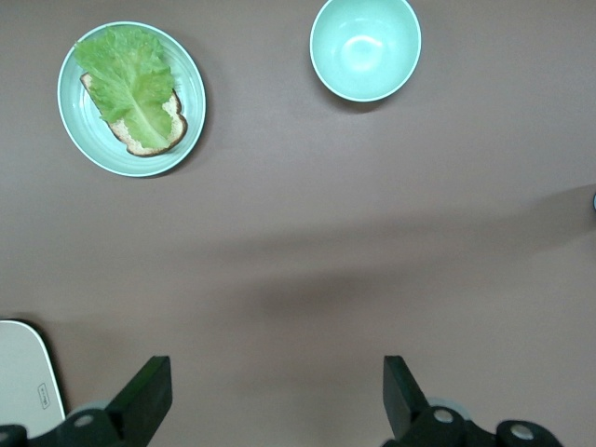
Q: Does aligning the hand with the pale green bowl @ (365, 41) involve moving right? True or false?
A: true
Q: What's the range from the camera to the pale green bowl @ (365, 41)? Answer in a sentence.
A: The camera is 475 millimetres from the pale green bowl @ (365, 41).
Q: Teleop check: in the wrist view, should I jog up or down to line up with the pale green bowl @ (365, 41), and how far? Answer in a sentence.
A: Offset is 280 millimetres up.
